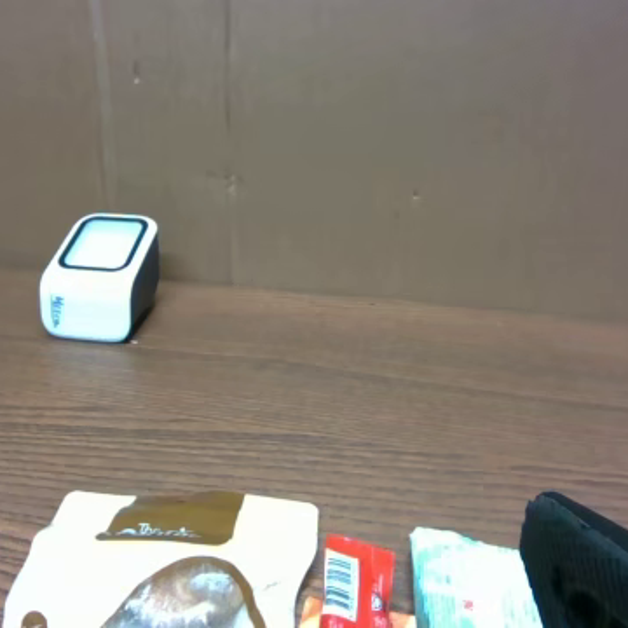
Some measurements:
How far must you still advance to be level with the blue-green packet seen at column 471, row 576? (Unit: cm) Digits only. 12
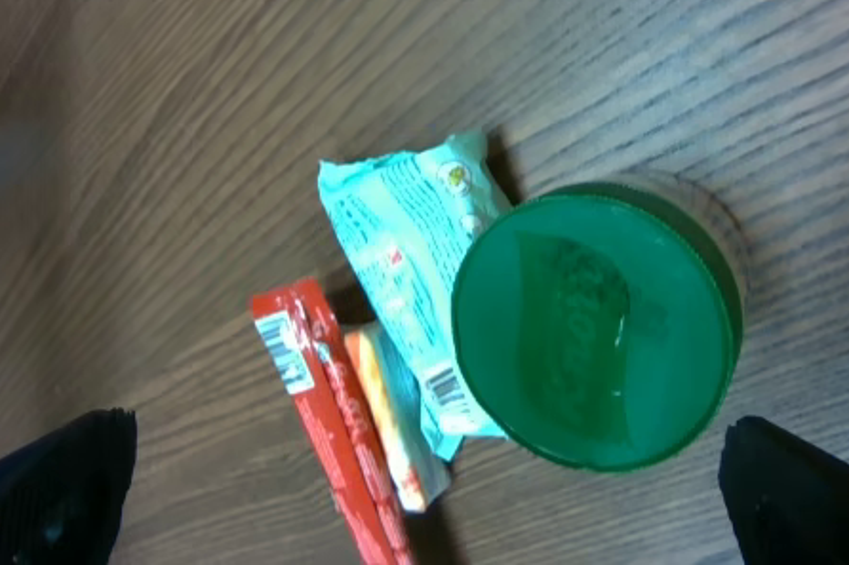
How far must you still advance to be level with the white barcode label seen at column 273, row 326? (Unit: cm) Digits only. 14
